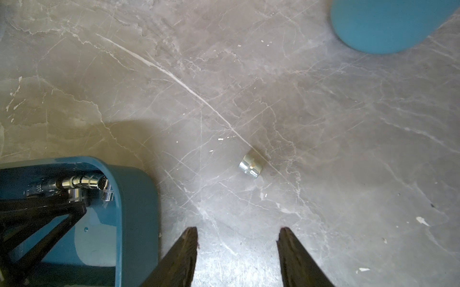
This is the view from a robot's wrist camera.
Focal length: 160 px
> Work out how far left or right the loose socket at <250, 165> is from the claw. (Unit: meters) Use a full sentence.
Compared with the fingertips, the loose socket at <250, 165> sits off to the side by 0.018 m to the right.
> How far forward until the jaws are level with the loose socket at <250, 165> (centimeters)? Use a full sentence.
Looking down the gripper's axis, the fingertips are behind the loose socket at <250, 165> by 8.1 cm.
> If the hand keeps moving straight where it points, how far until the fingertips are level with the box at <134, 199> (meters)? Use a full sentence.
Looking down the gripper's axis, the fingertips are behind the box at <134, 199> by 0.056 m.
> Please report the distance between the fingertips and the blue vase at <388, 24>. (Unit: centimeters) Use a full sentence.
The straight-line distance between the gripper tips and the blue vase at <388, 24> is 20.7 cm.
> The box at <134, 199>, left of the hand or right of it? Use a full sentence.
Compared with the jaws, the box at <134, 199> is off to the left.
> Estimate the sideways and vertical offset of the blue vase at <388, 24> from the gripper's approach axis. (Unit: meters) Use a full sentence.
The alignment correction needed for the blue vase at <388, 24> in the gripper frame is 0.135 m to the right and 0.113 m up.
